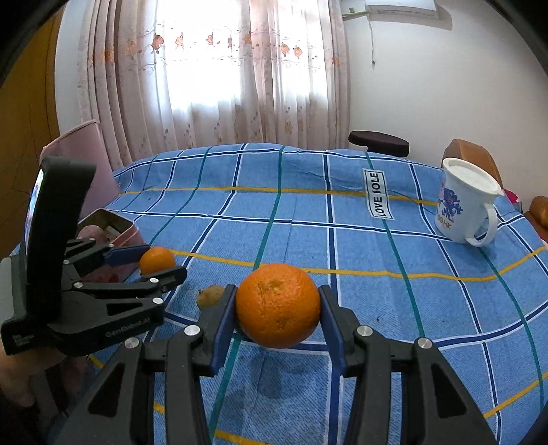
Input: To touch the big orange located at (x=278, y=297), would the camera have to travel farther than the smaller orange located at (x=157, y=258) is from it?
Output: No.
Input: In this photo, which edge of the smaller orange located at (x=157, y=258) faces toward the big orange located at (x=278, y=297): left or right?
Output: Right.
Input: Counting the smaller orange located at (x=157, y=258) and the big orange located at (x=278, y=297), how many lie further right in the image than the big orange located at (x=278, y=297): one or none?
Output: None.
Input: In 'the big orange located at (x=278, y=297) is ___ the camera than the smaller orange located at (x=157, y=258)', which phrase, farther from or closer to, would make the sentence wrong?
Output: Farther from.
